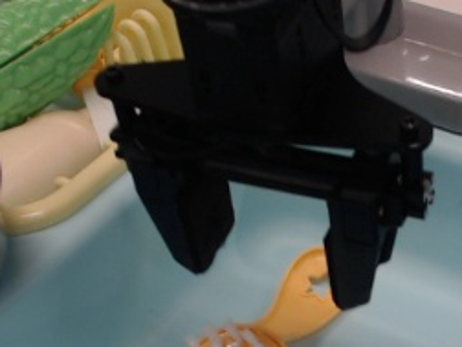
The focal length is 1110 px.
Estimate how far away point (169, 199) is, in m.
0.337
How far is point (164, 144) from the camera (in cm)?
33.0
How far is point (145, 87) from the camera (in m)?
0.323
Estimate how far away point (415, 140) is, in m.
0.299
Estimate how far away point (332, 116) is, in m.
0.308
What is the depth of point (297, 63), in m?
0.299
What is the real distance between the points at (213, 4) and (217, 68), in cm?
2.8
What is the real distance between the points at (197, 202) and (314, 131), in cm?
6.2
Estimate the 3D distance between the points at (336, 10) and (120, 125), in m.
0.076
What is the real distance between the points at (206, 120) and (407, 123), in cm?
5.6
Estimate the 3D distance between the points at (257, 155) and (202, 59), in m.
0.041
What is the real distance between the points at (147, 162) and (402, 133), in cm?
7.9
